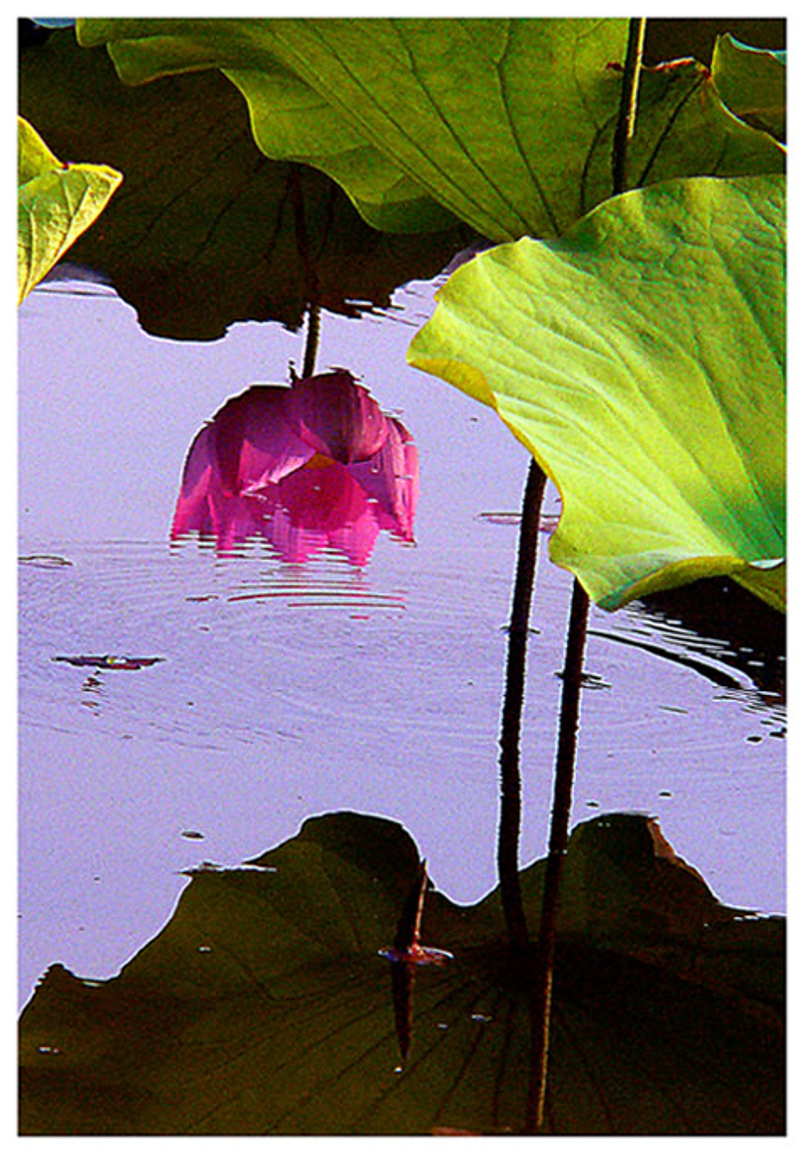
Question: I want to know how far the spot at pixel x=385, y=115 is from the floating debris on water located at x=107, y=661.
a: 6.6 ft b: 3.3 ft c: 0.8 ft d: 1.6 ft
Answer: d

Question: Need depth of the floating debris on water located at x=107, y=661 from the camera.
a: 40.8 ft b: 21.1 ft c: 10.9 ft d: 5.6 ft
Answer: d

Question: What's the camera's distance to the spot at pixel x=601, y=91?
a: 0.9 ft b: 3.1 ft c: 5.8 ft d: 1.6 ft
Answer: c

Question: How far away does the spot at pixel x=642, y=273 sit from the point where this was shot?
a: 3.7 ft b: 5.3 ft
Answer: b

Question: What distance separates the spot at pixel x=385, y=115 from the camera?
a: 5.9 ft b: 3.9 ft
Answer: a

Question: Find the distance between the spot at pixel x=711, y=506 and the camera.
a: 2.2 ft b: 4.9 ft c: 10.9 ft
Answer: b

